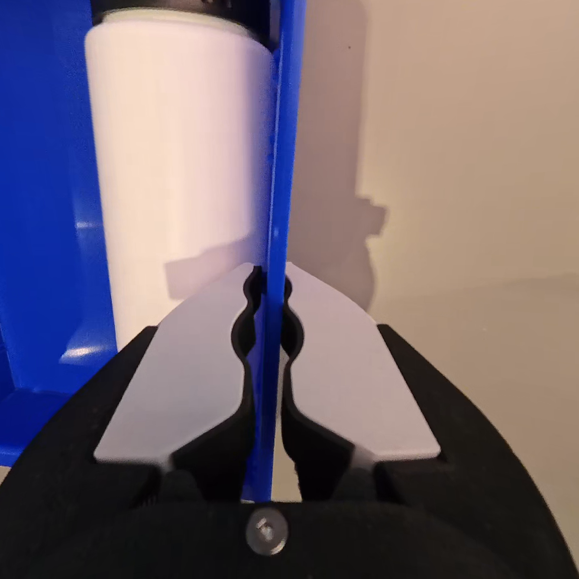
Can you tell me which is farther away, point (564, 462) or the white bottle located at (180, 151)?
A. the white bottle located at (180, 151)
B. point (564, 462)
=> B.
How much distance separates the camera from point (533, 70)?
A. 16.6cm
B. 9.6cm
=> A.
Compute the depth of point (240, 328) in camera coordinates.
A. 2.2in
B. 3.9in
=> B.
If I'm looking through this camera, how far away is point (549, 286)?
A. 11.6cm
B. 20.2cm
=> B.
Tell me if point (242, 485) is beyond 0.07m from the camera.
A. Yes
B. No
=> A.
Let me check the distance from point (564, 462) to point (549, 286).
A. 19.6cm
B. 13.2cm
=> B.
